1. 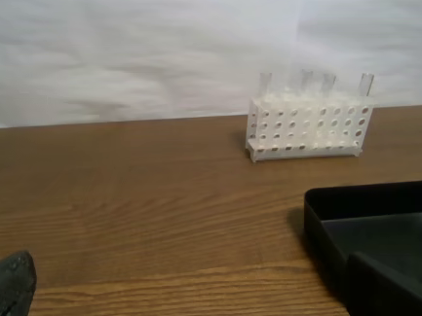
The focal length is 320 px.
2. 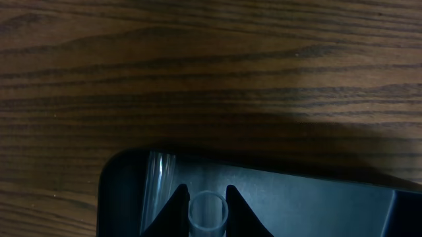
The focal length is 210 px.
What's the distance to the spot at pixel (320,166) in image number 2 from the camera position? About 0.141 meters
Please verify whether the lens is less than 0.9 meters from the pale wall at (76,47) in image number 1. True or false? True
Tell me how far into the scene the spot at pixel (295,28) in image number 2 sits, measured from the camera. About 0.131 meters
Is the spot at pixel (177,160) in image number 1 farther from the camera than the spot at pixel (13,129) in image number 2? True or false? True
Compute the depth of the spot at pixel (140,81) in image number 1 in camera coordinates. About 0.592 meters
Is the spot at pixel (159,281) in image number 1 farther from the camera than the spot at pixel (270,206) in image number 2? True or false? True
